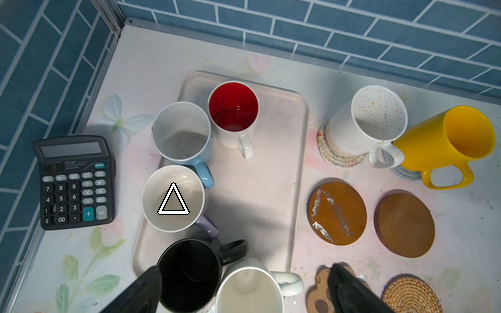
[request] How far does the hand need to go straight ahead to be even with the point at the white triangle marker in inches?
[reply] 8.2 inches
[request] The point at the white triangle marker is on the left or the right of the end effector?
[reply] Left
